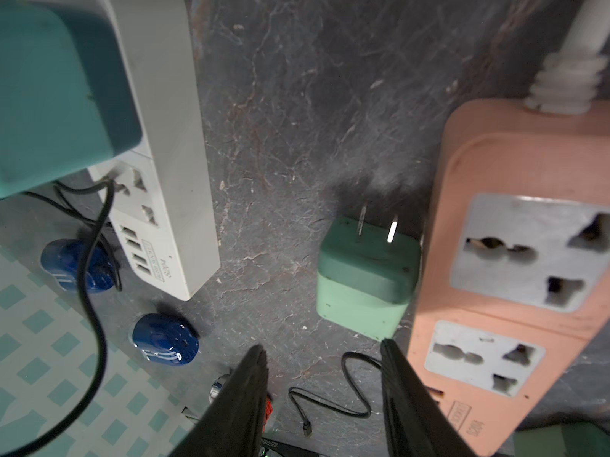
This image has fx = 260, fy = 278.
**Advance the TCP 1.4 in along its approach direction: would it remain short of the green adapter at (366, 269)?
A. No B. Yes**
A. No

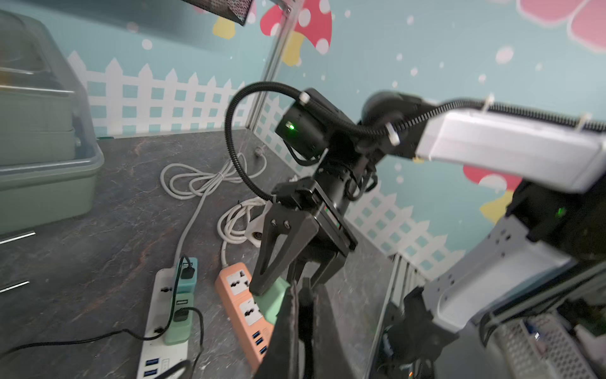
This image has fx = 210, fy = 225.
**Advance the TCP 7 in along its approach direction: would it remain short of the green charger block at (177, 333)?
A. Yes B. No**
B. No

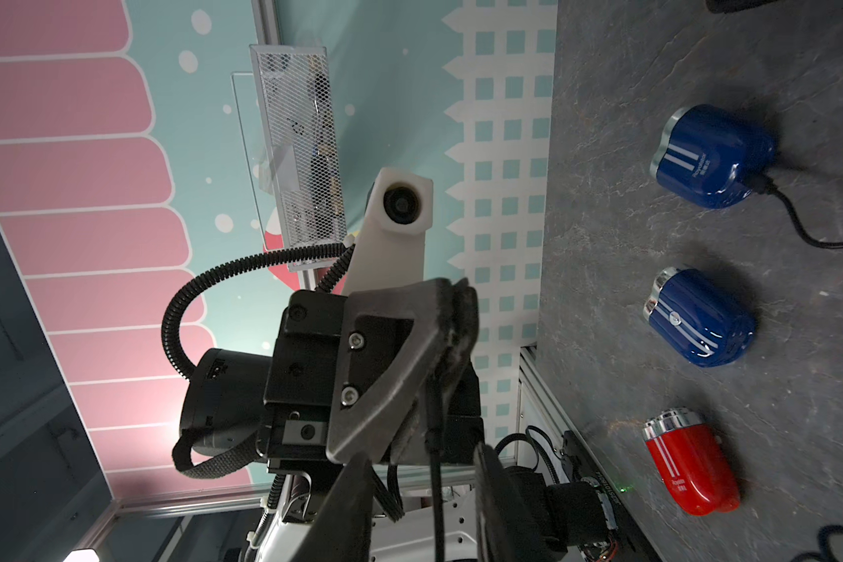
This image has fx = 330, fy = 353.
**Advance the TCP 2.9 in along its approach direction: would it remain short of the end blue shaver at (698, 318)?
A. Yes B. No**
A. Yes

